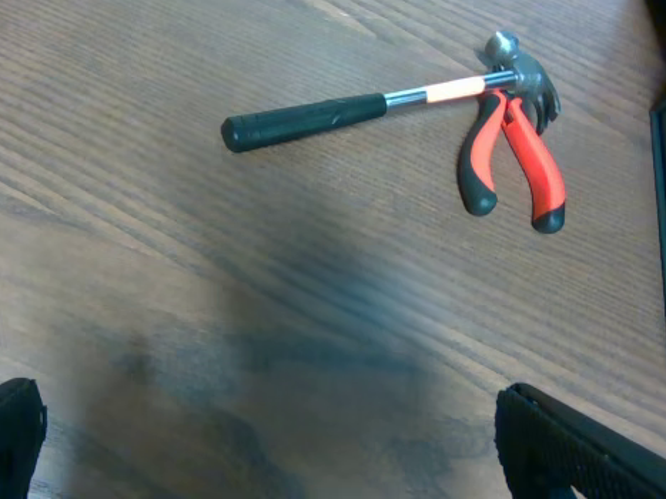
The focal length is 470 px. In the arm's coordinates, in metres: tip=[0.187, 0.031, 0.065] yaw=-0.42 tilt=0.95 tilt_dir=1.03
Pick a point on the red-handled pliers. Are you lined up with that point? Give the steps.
Red-handled pliers: pixel (501, 113)
Going straight down, the gripper lands at: (230, 439)
Offset right in the picture ≈ 0.134 m
Offset up in the picture ≈ 0.162 m
Picture right, in the arm's axes = (cos(yaw), sin(yaw)) = (cos(-0.42), sin(-0.42)) = (0.913, -0.408)
Picture up, in the arm's axes = (-sin(yaw), cos(yaw)) = (0.408, 0.913)
Move = offset right · picture right + offset up · picture up = 0.134 · (0.913, -0.408) + 0.162 · (0.408, 0.913) = (0.188, 0.093) m
Goal = tip + move = (0.187, 0.031) + (0.188, 0.093) = (0.375, 0.124) m
Distance to move = √(0.188² + 0.093²) = 0.210 m
Lined up (within 0.02 m)? 0.210 ≥ 0.02, so no
